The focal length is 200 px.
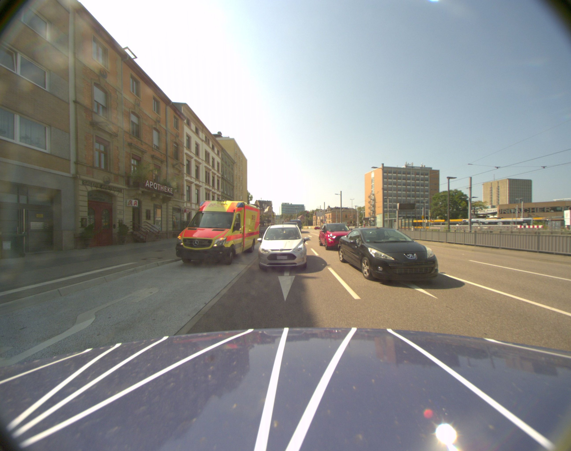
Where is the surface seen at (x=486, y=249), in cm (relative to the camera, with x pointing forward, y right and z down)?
(1111, 1107, 122)

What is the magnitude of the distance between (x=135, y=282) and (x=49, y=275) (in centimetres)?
308

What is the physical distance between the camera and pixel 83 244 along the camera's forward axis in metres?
12.8

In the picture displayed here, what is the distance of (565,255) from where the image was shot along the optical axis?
26.2 feet

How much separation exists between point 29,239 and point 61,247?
4.14 feet

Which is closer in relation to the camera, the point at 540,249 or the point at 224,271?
the point at 224,271

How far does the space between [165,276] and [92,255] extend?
8226mm

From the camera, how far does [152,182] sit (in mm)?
19542

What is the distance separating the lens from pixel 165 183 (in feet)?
67.4

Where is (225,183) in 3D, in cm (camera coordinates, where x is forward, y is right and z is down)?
(4188, -1276, -923)

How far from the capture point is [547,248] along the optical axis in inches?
335

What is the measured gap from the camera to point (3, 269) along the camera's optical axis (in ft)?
23.4

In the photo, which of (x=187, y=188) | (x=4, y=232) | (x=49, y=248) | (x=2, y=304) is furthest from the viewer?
(x=187, y=188)

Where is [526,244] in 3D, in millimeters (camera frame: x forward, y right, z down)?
(9299, 11125, 804)

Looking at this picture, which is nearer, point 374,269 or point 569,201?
point 374,269

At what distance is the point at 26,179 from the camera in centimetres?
1018

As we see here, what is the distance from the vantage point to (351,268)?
737 centimetres

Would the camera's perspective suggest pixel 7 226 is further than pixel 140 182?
No

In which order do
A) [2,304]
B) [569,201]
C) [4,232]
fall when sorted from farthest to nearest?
[569,201] → [4,232] → [2,304]

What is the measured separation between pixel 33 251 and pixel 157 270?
396 inches

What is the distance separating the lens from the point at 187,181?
26007 mm

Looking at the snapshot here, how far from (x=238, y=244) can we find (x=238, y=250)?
265mm

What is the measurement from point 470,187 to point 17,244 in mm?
37329
